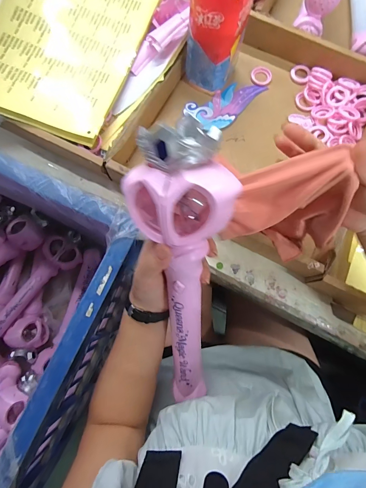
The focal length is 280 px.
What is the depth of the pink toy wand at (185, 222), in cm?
30.0
